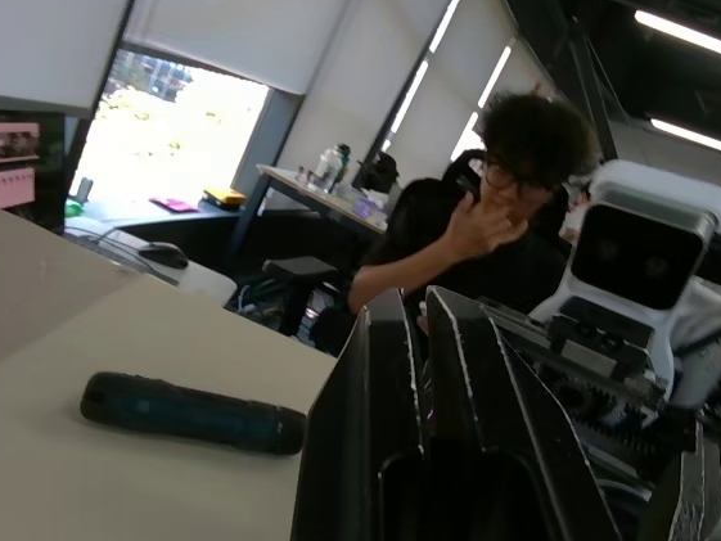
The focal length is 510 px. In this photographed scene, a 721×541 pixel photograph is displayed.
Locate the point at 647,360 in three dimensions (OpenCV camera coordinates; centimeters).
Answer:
(10.6, 3.3, 18.4)

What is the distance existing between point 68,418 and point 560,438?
0.388 metres

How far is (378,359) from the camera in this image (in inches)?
2.76

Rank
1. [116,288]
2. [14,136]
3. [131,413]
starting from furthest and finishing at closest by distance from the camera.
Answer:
[14,136] > [116,288] > [131,413]

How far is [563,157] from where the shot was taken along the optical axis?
0.837 meters

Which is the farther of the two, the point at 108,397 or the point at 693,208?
the point at 108,397

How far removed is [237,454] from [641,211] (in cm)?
34.2

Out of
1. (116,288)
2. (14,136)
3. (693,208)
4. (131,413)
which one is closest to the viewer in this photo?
(693,208)

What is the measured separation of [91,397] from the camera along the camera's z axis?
36.3 centimetres

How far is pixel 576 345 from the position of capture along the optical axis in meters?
0.188

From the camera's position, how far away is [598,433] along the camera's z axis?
0.185 meters

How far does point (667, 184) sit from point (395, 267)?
853 mm

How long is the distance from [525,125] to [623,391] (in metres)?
0.745

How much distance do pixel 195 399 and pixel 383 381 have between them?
35.3 centimetres

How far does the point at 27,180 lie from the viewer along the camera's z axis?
87.3 cm

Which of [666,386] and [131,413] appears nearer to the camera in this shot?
[666,386]

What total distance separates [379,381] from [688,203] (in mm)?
163

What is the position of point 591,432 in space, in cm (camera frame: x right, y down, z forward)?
(8.6, 6.0, 18.6)

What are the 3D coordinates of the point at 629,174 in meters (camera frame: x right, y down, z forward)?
(0.100, -0.036, 0.187)

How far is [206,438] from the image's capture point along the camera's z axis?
0.388 metres

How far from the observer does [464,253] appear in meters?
0.900

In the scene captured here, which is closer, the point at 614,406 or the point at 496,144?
the point at 614,406

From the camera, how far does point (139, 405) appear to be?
1.187ft
